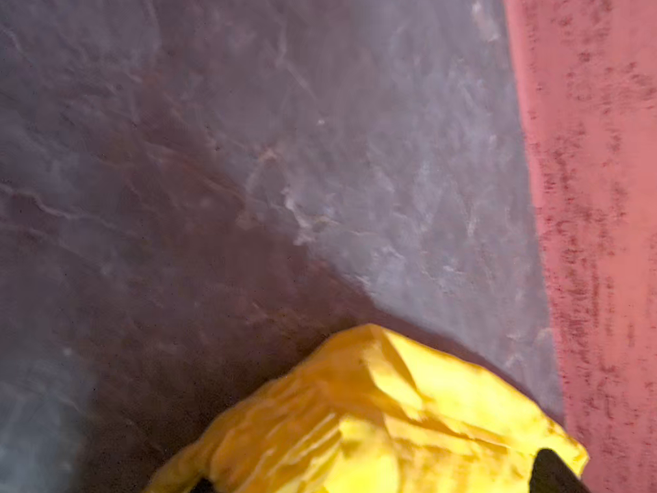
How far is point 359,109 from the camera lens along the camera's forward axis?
0.586ft

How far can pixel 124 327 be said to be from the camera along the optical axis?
12.8 cm

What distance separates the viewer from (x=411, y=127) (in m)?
0.205

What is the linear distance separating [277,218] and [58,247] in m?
0.064

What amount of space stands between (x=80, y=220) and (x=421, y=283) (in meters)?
0.161

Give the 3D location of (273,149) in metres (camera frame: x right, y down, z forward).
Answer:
(-0.018, -0.031, 0.153)

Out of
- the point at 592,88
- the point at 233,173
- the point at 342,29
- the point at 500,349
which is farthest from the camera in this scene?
the point at 500,349

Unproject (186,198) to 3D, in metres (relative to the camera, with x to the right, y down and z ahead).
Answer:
(-0.040, -0.013, 0.134)

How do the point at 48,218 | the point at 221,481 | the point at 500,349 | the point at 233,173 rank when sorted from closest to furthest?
the point at 221,481 → the point at 48,218 → the point at 233,173 → the point at 500,349

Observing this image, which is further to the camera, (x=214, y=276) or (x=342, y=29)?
(x=342, y=29)

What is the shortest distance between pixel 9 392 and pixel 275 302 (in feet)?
0.246

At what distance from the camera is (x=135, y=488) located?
137 millimetres

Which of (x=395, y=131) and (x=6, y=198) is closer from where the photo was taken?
(x=6, y=198)

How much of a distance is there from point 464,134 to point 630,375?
0.355 m

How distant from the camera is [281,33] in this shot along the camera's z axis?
0.148 metres

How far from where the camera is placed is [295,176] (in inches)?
6.32

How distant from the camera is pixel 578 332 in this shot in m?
0.441

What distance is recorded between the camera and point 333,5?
0.531ft

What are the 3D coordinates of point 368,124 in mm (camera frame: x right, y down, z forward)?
(18, -49, 185)

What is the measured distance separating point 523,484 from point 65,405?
0.190 metres

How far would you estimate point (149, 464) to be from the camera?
139mm

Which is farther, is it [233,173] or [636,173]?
[636,173]

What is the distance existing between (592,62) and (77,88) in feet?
0.979
